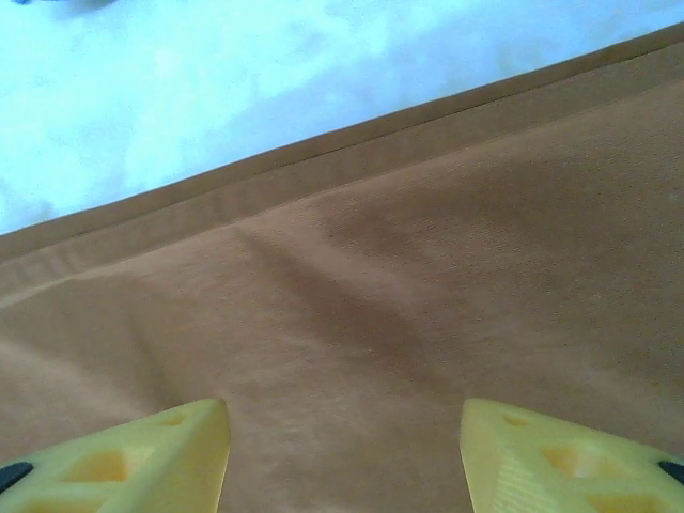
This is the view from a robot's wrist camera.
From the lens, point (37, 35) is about 6 inches away.
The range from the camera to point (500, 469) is 3 inches.
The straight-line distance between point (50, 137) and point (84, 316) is 3 inches.
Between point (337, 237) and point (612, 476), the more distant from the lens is point (337, 237).
